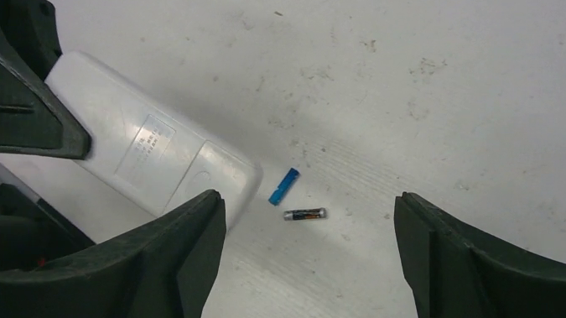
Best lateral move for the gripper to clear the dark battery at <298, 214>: right.
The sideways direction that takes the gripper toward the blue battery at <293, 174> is left.
